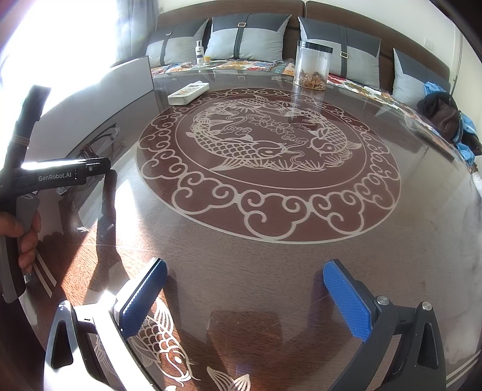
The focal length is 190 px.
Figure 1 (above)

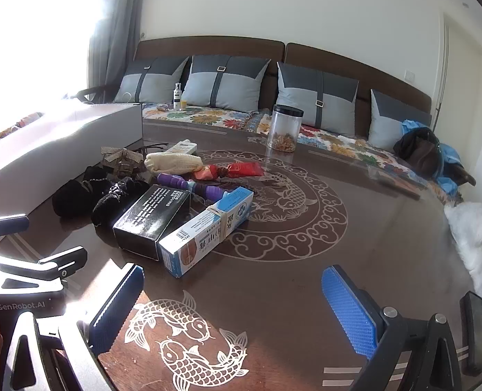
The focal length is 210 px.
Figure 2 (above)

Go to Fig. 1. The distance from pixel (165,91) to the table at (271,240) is 0.410 m.
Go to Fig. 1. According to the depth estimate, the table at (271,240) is 0.125 m from the camera.
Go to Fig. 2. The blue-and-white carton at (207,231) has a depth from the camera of 0.216 m.
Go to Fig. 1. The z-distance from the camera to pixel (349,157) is 0.184 m.
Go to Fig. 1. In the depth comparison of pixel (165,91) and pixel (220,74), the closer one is pixel (165,91).
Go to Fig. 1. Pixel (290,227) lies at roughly 0.132 m from the camera.
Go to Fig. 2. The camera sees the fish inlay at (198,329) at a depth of 0.159 m.
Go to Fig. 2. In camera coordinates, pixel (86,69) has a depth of 1.257 m.
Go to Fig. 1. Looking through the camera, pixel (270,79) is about 0.374 m away.
